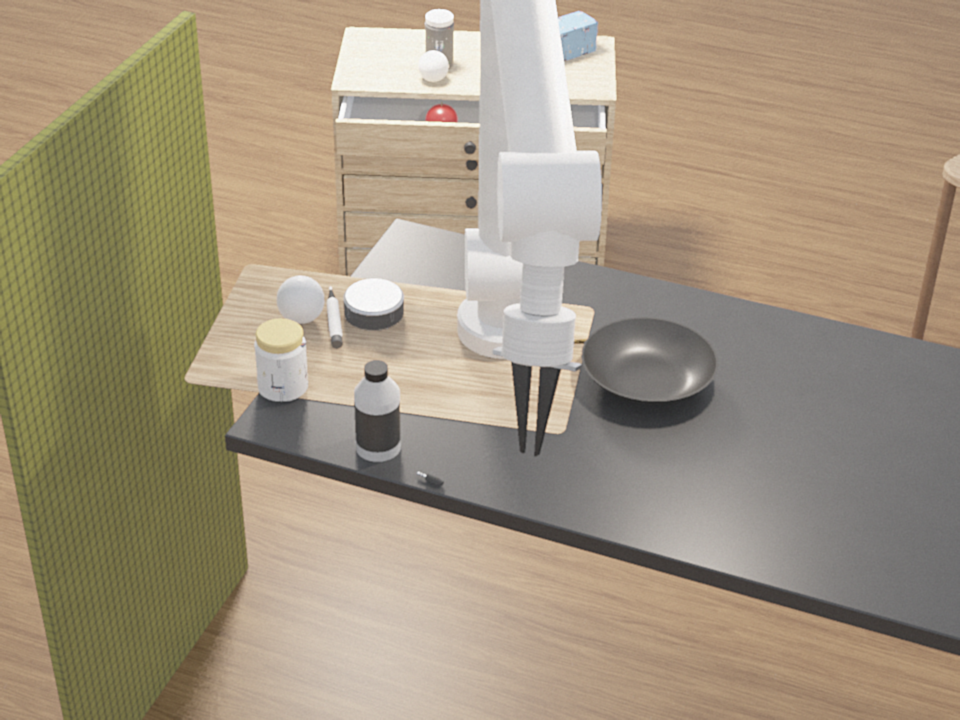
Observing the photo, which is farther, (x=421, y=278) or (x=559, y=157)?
(x=421, y=278)

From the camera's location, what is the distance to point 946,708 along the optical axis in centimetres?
299.6

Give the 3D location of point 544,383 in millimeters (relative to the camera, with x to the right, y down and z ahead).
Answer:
(73, 26, 1906)

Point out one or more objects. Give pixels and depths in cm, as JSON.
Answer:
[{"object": "ball", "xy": [300, 299], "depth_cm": 233.6}, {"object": "can", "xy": [373, 305], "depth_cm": 235.9}]

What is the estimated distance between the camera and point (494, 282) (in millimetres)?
2259

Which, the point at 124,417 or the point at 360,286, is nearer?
the point at 360,286

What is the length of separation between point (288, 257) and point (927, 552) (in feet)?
7.590

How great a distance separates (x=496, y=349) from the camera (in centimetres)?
192.8

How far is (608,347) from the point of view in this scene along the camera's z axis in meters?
2.325

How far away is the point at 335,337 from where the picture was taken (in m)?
2.331

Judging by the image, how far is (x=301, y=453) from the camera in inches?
85.25

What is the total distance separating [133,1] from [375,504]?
237.6cm

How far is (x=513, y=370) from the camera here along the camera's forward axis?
1922 millimetres

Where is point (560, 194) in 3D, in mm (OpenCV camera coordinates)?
(86, -177, 1811)

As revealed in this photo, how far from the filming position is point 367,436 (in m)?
2.132

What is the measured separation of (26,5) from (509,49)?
354.7 cm

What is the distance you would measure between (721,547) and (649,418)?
25.0 centimetres

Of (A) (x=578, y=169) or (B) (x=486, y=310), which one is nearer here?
(A) (x=578, y=169)
